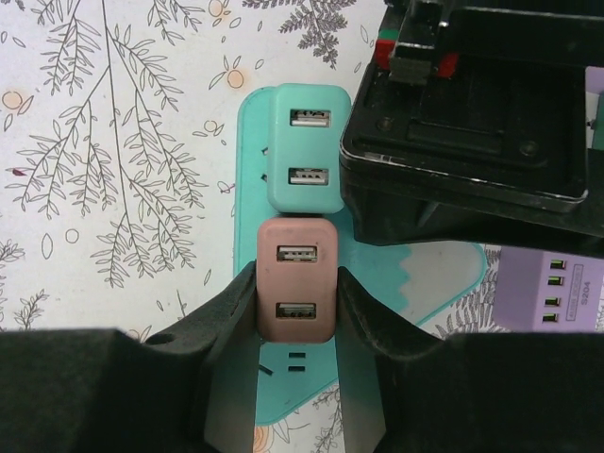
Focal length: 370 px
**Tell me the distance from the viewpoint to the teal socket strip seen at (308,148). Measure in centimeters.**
about 11.5 cm

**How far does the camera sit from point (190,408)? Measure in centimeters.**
about 5.6 cm

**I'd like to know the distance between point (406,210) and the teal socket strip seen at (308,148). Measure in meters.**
about 0.039 m

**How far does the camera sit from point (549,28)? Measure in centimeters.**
about 7.3 cm

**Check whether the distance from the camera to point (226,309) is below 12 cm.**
yes

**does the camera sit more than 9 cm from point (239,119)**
yes

